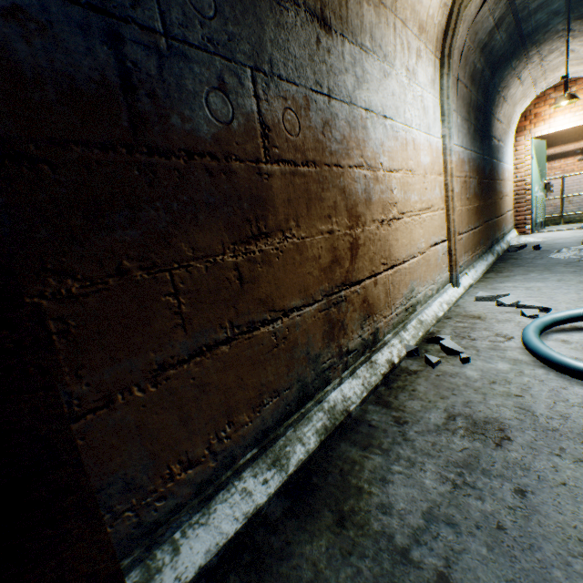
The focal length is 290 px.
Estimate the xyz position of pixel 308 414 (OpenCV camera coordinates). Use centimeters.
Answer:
(8, 57, 136)

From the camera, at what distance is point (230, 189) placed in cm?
104

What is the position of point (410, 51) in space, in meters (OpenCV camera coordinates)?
(0.90, -1.81, 2.20)

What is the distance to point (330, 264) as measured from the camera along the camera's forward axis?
1.50 metres

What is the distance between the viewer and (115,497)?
0.79 m

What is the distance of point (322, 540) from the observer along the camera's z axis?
93cm

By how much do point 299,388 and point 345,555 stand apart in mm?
592

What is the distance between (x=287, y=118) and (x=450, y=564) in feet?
5.36

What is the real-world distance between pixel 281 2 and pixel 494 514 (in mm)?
2055

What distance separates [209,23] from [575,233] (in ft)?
25.8

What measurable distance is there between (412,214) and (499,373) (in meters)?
1.28

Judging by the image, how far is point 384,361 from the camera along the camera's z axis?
1854mm

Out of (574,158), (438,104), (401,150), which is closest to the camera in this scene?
(401,150)

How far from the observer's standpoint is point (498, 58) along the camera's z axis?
3865 millimetres

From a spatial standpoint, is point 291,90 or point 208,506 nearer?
point 208,506

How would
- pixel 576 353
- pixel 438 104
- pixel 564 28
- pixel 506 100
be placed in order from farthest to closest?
pixel 506 100
pixel 564 28
pixel 438 104
pixel 576 353

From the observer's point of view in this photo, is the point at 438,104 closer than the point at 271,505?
No

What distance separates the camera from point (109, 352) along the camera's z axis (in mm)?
773

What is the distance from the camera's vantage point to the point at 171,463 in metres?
0.90

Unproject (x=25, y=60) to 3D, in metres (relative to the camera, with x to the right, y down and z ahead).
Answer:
(-0.59, -0.51, 0.64)

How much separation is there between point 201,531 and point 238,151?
1287 mm

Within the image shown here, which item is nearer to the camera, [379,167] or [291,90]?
[291,90]

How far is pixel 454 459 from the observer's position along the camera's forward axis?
1151 millimetres
